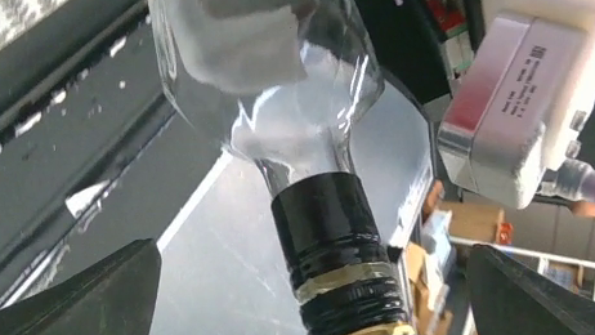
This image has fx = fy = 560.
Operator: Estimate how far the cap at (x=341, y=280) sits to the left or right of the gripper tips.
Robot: 0.7 centimeters to the right
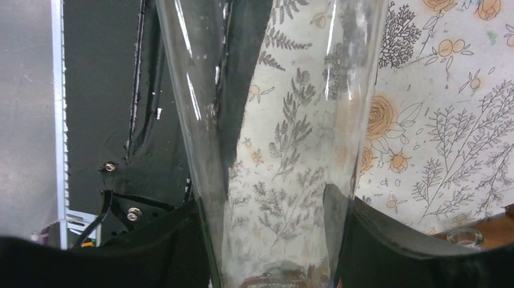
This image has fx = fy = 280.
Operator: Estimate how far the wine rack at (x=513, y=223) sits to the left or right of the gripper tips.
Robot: 23.3 centimeters to the right
